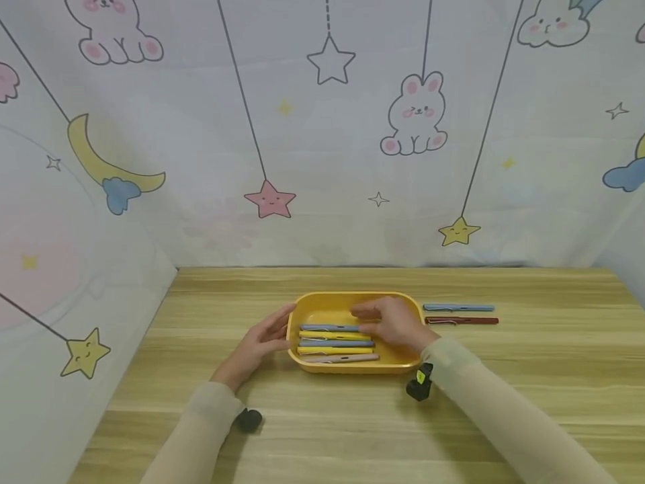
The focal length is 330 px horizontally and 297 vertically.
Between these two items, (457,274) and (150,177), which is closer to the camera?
(150,177)

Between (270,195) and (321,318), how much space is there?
29.1cm

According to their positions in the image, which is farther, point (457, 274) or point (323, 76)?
point (457, 274)

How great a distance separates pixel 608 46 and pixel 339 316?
62.4cm

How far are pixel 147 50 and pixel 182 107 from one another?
3.64 inches

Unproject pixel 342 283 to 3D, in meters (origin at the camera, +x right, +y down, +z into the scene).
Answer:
(0.045, 0.103, 0.736)

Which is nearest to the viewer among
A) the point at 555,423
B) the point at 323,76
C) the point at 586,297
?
the point at 555,423

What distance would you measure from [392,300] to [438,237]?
24.0 centimetres

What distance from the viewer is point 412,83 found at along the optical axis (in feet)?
1.586

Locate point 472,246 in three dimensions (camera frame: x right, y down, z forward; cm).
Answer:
(33.9, 1.1, 73.7)

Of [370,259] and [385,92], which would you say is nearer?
[385,92]

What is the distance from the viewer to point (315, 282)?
0.746 meters

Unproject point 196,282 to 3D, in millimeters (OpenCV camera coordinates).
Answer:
(-296, 105, 775)

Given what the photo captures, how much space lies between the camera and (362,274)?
76.6 cm

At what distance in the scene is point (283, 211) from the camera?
2.259 feet

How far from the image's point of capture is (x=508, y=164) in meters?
0.593

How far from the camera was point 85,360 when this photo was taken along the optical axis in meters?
0.529

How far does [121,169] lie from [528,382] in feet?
2.723

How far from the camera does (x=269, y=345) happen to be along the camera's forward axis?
0.543 meters

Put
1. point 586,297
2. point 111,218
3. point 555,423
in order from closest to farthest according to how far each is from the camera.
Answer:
point 555,423 < point 111,218 < point 586,297

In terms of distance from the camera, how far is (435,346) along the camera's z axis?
489mm

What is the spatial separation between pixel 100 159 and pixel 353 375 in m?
0.621

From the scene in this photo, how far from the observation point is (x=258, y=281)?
2.513 feet
